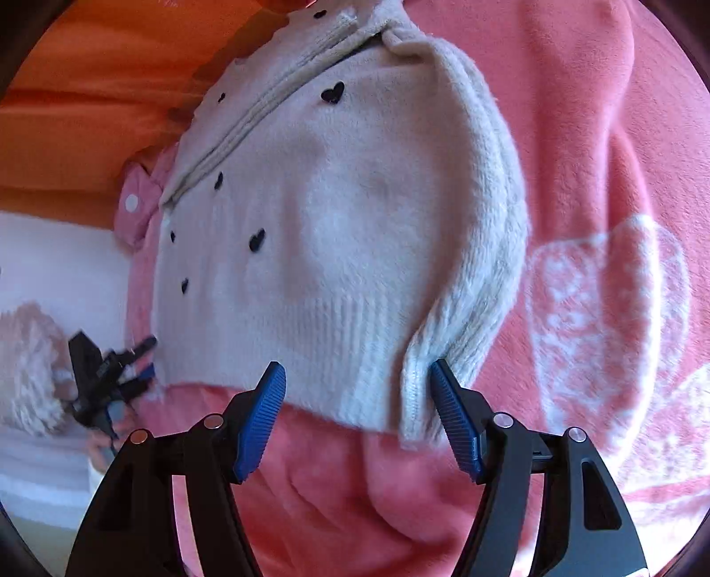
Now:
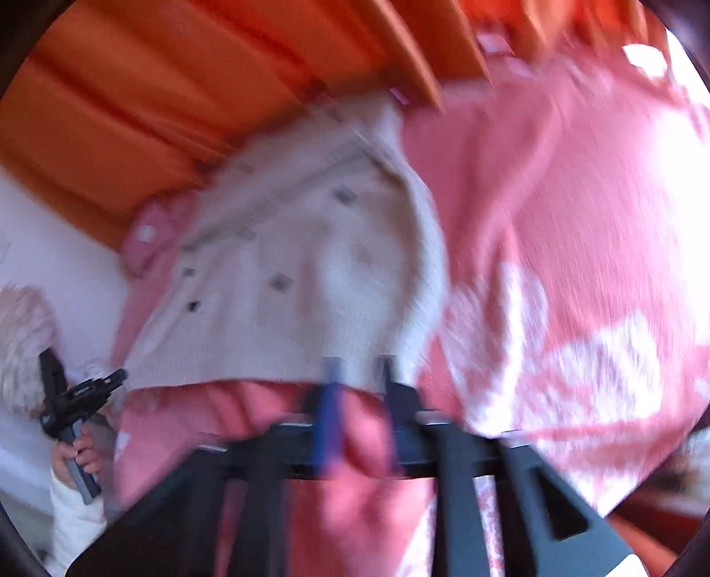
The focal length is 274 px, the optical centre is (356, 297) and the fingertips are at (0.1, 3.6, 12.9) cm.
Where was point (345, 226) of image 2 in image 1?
[342, 139]
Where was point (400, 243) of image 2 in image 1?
[435, 154]
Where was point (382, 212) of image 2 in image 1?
[398, 108]
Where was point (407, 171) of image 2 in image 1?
[430, 39]
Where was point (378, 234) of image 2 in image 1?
[396, 145]
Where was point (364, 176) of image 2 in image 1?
[362, 64]
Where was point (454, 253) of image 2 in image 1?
[548, 181]
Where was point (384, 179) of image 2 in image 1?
[396, 63]
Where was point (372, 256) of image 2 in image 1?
[390, 182]
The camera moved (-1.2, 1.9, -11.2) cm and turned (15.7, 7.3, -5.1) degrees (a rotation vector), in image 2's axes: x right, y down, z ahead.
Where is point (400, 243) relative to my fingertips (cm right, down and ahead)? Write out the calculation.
Same point in image 1: (435, 154)
Lens distortion: too large to triangulate
Estimated depth ~ 22.8 cm
Right of the camera ~ 3.8 cm
Down from the camera ~ -4.6 cm
Offset = (right, down, depth) - fingertips = (3.8, -4.6, 22.8) - (0.1, 3.6, 12.9) = (3.7, -8.2, 9.9) cm
Would the fingertips close on that exact spot? no
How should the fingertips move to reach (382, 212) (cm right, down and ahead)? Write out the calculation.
Same point in image 1: (398, 108)
Lens distortion: too large to triangulate
Estimated depth ~ 25.3 cm
Right of the camera ~ 2.5 cm
Down from the camera ~ -8.2 cm
Offset = (right, down, depth) - fingertips = (2.5, -8.2, 25.3) - (0.1, 3.6, 12.9) = (2.4, -11.8, 12.4) cm
Would the fingertips close on that exact spot? no
